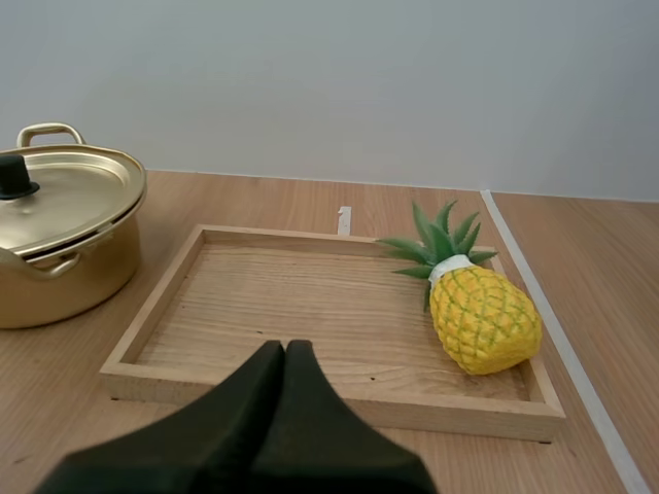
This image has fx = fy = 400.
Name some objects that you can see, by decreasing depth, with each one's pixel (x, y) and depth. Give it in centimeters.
wooden tray: [228, 291], 30.7 cm
gold metal pot: [69, 234], 24.8 cm
yellow toy pineapple: [487, 325], 22.2 cm

